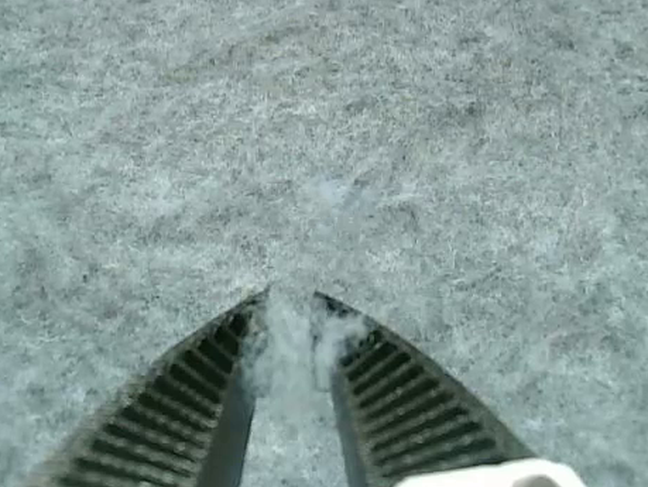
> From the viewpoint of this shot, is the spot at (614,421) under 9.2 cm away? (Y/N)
N.
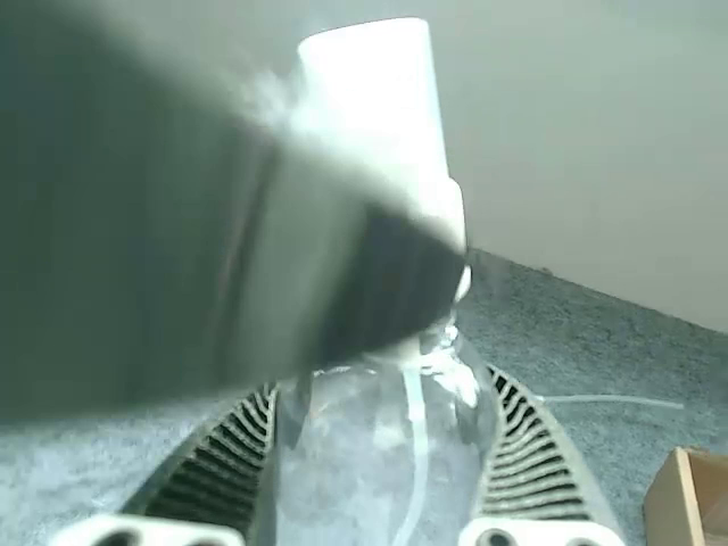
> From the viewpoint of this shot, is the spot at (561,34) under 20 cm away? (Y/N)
N.
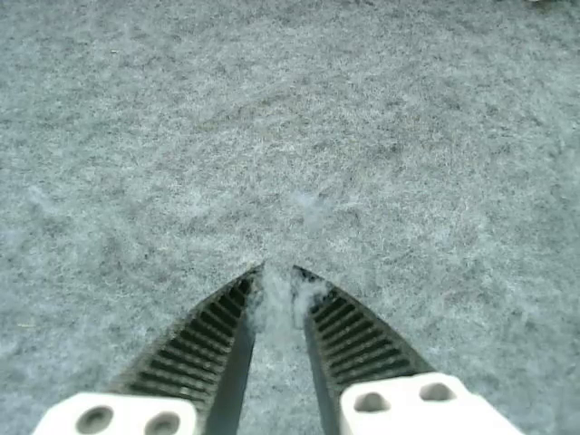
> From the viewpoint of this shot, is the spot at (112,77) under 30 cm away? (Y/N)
Y.
